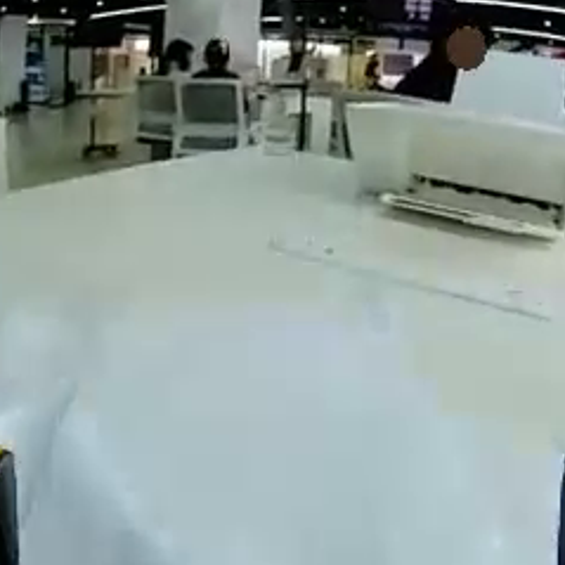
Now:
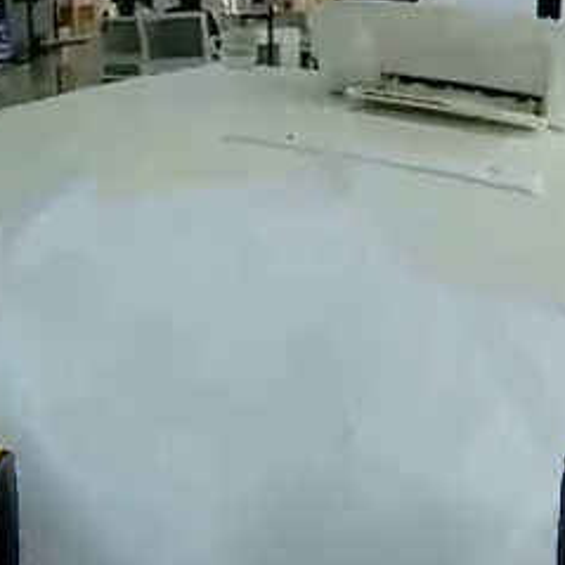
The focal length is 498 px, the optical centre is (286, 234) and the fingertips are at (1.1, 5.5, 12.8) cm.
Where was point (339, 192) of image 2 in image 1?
[365, 316]
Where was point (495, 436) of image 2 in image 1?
[503, 542]
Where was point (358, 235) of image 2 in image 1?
[380, 369]
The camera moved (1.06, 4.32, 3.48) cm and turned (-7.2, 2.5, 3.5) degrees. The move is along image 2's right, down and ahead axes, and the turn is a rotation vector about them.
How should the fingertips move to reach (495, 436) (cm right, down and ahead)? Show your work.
Match in image 1: (503, 542)
Lens distortion: too large to triangulate
Estimated depth ≈ 13.9 cm
Right of the camera ≈ 6.6 cm
Down from the camera ≈ 6.4 cm
From the fingertips = (right, down, depth) - fingertips = (6.6, 6.4, 13.9) - (1.1, 5.5, 12.8) = (5.5, 0.9, 1.1) cm
Between the fingers? no
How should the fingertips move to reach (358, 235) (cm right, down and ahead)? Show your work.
Match in image 1: (380, 369)
Lens distortion: too large to triangulate
Estimated depth ≈ 27.3 cm
Right of the camera = (x - centre x) · depth / focal length = (358 - 286) · 27.3 / 498 = 3.9 cm
Down from the camera = (y - centre y) · depth / focal length = (235 - 234) · 27.3 / 498 = 0.1 cm
From the fingertips = (right, down, depth) - fingertips = (3.9, 0.1, 27.3) - (1.1, 5.5, 12.8) = (2.8, -5.4, 14.5) cm
Between the fingers? no
